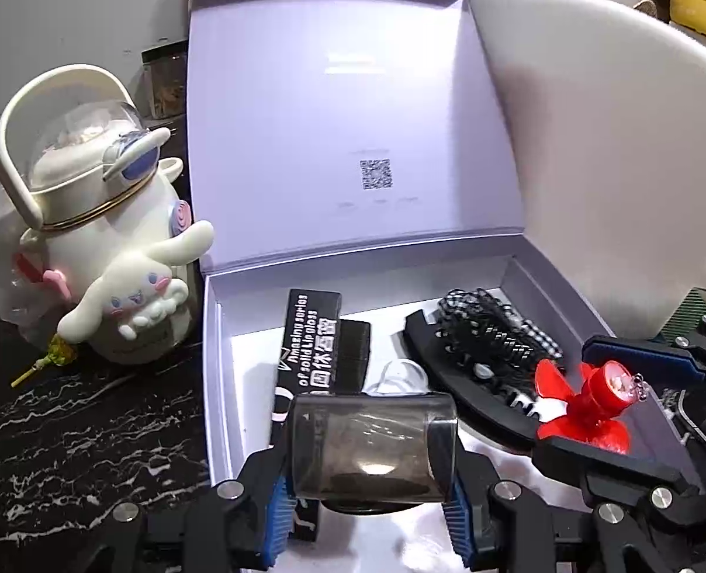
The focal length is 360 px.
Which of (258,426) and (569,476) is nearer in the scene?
(569,476)

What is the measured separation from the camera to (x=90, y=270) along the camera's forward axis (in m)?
0.14

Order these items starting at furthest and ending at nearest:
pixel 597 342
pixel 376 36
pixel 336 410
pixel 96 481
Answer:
pixel 376 36 > pixel 96 481 > pixel 597 342 > pixel 336 410

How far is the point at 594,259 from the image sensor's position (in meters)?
0.23

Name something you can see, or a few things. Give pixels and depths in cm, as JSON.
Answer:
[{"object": "smoky cylinder", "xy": [373, 448], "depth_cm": 8.1}]

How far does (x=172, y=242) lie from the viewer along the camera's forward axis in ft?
0.55

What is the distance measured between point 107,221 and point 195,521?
0.485ft

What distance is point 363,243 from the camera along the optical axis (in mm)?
217

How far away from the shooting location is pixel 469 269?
0.834ft

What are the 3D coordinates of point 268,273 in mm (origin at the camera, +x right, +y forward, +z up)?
(-50, 208, 8)

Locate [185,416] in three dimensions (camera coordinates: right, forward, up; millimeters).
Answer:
(-103, 190, -76)

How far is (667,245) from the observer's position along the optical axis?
19.2cm

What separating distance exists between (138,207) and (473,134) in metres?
0.22

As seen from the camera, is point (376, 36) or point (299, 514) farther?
point (376, 36)

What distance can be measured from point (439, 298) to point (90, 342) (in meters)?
0.25

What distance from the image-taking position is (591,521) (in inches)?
2.19

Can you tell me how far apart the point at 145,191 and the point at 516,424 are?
0.23 metres

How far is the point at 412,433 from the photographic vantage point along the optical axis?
0.270 ft
